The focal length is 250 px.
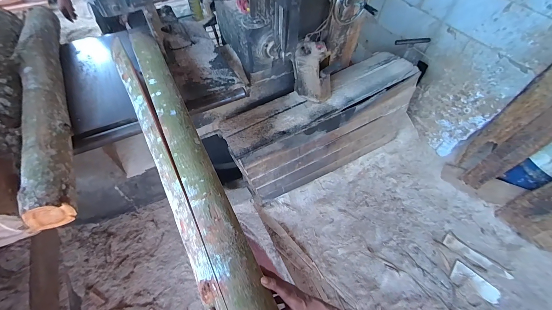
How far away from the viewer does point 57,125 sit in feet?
2.633

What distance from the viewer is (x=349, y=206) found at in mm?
1789

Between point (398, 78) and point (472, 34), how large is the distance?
1.462 feet

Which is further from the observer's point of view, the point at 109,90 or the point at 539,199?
the point at 539,199

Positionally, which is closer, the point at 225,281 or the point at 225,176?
the point at 225,281

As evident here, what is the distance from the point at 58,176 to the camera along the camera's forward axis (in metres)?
0.696

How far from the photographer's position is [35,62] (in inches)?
37.21

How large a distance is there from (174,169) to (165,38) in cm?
83.8

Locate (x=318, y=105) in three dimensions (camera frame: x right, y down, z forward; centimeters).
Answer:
(22.6, -26.0, 131.4)

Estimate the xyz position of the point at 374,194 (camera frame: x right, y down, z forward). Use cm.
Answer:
(72.2, 28.6, 182.1)

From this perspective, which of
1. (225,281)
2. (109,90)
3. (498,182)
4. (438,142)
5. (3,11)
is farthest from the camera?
(438,142)

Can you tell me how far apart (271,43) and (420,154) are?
1.391m

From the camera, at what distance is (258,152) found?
121.5 cm

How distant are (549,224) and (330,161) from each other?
3.760ft

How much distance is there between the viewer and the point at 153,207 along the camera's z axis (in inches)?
58.97

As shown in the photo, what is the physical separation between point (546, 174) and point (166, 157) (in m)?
1.733

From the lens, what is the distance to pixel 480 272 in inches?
55.33

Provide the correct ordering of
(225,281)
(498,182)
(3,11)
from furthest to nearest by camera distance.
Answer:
1. (498,182)
2. (3,11)
3. (225,281)

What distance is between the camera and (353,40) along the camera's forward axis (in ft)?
4.390

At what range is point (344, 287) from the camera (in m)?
1.463

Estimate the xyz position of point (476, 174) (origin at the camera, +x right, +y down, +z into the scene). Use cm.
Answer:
(123.7, 12.3, 153.7)

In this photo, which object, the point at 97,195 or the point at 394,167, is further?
the point at 394,167

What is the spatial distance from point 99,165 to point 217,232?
88.4 centimetres
